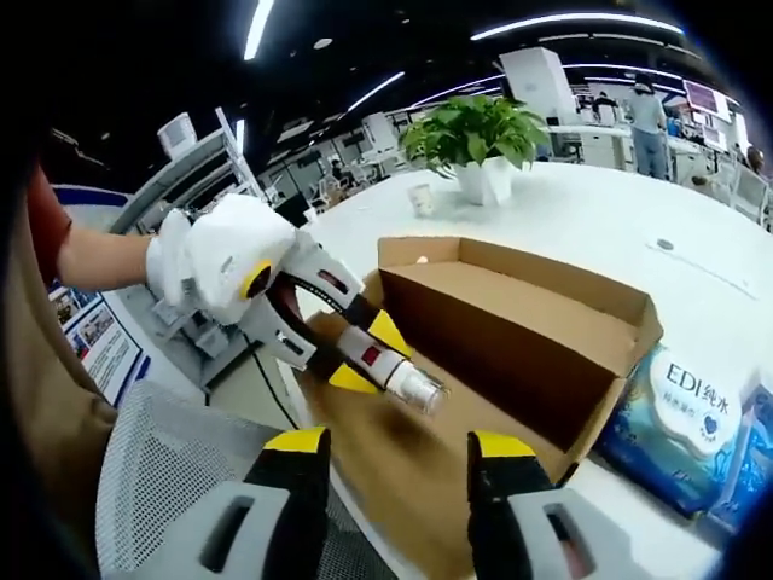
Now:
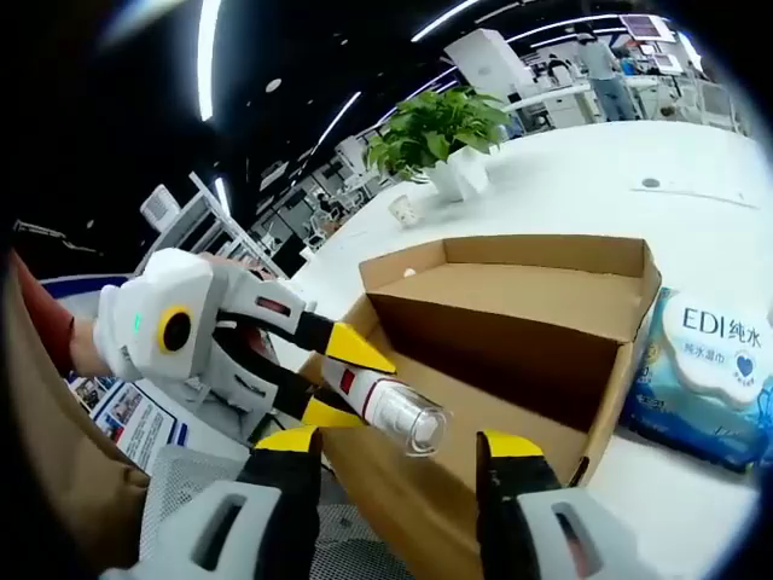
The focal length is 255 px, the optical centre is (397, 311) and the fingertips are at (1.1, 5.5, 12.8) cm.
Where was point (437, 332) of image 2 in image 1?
[443, 323]
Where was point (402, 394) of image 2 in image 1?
[422, 374]
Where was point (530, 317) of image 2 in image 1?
[539, 331]
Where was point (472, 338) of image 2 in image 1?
[479, 338]
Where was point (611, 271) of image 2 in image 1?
[610, 312]
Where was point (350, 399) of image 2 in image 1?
[373, 371]
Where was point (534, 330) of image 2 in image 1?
[538, 344]
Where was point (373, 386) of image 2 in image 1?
[398, 364]
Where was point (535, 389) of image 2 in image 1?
[522, 399]
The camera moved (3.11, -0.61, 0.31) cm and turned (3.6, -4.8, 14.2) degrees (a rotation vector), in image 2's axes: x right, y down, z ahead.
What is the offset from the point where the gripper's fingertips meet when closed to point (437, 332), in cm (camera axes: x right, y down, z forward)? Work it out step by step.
Match in image 1: (443, 323)
Lens distortion: small
Corrected for the turn = (443, 323) rotated by (-3.6, 4.8, -14.2) degrees = (469, 325)
Parallax in x = 469 - 437 = 32 px
Pixels from centre = 469 - 397 = 72 px
Depth = (focal length * move right - pixels from centre * move ahead) / parallax = (255 * 3.11 - 72 * 0.31) / 32 = (793.05 - 22.32) / 32 = 770.73 / 32 = 24.1 cm
Right of the camera = (x - centre x) * depth / focal length = (437 - 397) * 24.1 / 255 = 3.8 cm
Down from the camera = (y - centre y) * depth / focal length = (332 - 311) * 24.1 / 255 = 2.0 cm
Offset = (right, down, depth) - fingertips = (3.8, 2.0, 24.1) - (1.1, 5.5, 12.8) = (2.7, -3.5, 11.3) cm
Between the fingers? no
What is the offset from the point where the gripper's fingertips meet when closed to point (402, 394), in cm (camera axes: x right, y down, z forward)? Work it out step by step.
Match in image 1: (422, 374)
Lens distortion: small
Corrected for the turn = (422, 374) rotated by (-3.6, 4.8, -14.2) degrees = (461, 381)
Parallax in x = 461 - 402 = 59 px
Pixels from centre = 461 - 397 = 64 px
Depth = (focal length * move right - pixels from centre * move ahead) / parallax = (255 * 3.11 - 64 * 0.31) / 59 = (793.05 - 19.84) / 59 = 773.21 / 59 = 13.1 cm
Right of the camera = (x - centre x) * depth / focal length = (402 - 397) * 13.1 / 255 = 0.3 cm
Down from the camera = (y - centre y) * depth / focal length = (394 - 311) * 13.1 / 255 = 4.3 cm
Offset = (right, down, depth) - fingertips = (0.3, 4.3, 13.1) - (1.1, 5.5, 12.8) = (-0.8, -1.2, 0.3) cm
Between the fingers? maybe
